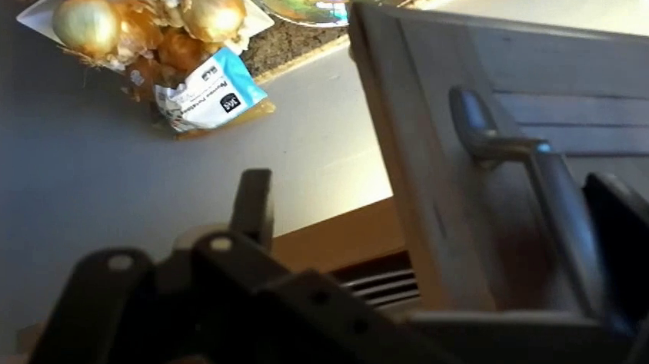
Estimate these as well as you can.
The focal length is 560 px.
What's the distance between the silver handle @ (566, 207) and the point at (374, 181)? Answer in a sentence. Taking depth into account, the silver handle @ (566, 207) and the point at (374, 181) are 68.1 centimetres apart.
For this image, determine the depth of the silver handle @ (566, 207). Answer in a sentence. Relative to the camera, the silver handle @ (566, 207) sits at a depth of 14.6 centimetres.
Need the farther of the point at (156, 199) and the point at (374, 181) from the camera. Answer in a sentence. Of the point at (156, 199) and the point at (374, 181), the more distant from the viewpoint is the point at (156, 199).
Which sits in front relative to the camera, the point at (12, 261) or the point at (141, 273)? Answer in a sentence. In the depth comparison of the point at (12, 261) and the point at (141, 273), the closer one is the point at (141, 273).
